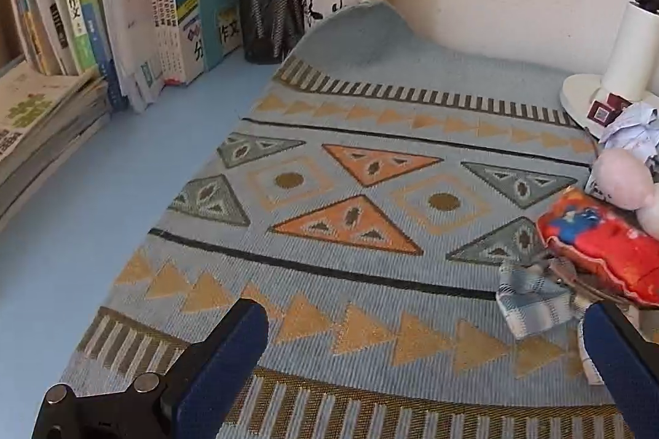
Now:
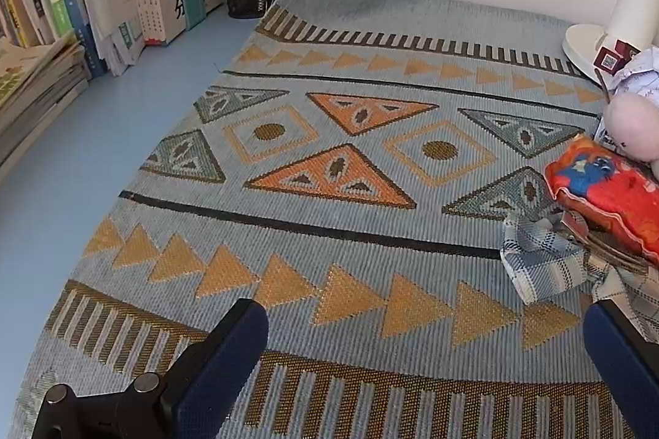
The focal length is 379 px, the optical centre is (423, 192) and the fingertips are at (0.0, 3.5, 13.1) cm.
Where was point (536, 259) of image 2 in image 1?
[528, 300]
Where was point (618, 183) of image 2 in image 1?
[603, 231]
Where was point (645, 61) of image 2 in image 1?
[633, 115]
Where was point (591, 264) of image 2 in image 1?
[577, 303]
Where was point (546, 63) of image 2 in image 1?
[544, 115]
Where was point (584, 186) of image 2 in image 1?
[572, 235]
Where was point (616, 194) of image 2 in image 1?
[601, 241]
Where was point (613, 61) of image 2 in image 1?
[605, 114]
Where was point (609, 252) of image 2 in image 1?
[593, 293]
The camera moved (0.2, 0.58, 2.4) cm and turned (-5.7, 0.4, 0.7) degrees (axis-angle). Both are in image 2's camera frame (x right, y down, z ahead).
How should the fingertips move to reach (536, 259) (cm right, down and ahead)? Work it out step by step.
Same point in image 1: (528, 300)
Lens distortion: too large to triangulate
Estimated depth ≈ 13.7 cm
Right of the camera ≈ 4.3 cm
Down from the camera ≈ 2.5 cm
Offset = (right, down, depth) - fingertips = (4.3, 2.5, 13.7) - (0.0, 3.5, 13.1) = (4.3, -1.0, 0.6) cm
Would closing now pinch that exact spot? maybe
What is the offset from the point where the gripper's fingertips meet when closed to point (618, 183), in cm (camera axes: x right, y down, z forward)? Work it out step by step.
Same point in image 1: (603, 231)
Lens distortion: too large to triangulate
Estimated depth ≈ 16.8 cm
Right of the camera ≈ 9.6 cm
Down from the camera ≈ -0.5 cm
Offset = (right, down, depth) - fingertips = (9.6, -0.5, 16.8) - (0.0, 3.5, 13.1) = (9.6, -4.0, 3.7) cm
Would closing now pinch that exact spot? no
